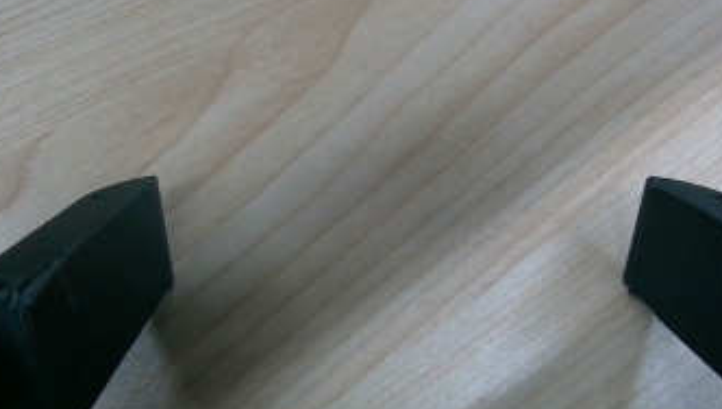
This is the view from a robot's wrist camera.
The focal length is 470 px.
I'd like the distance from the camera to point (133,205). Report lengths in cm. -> 7.9
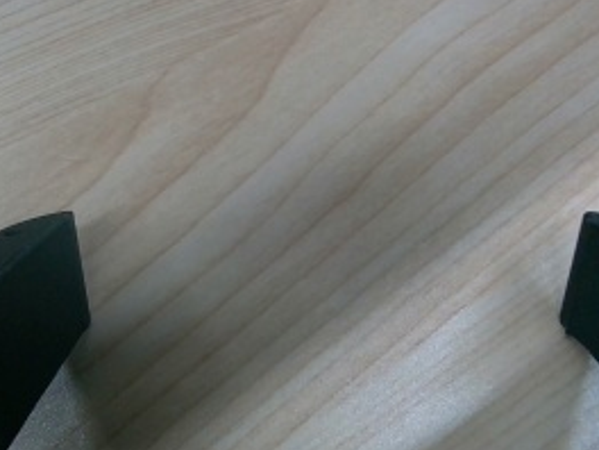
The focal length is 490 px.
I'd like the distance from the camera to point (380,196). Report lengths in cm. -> 12.8
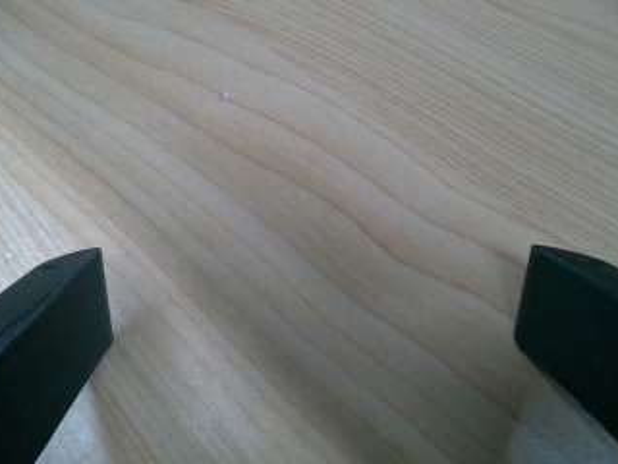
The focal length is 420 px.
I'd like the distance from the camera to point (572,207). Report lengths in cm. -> 14.7
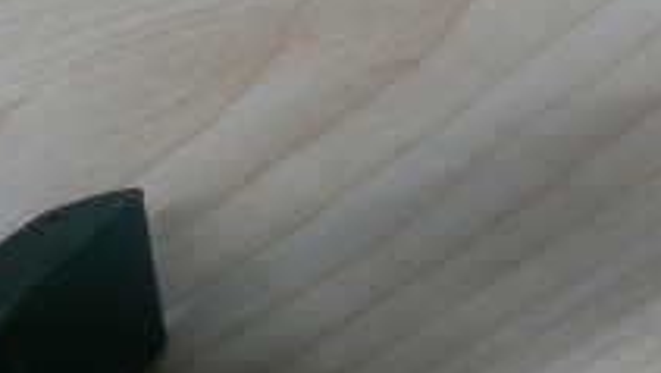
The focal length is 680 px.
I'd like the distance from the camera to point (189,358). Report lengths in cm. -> 11.7
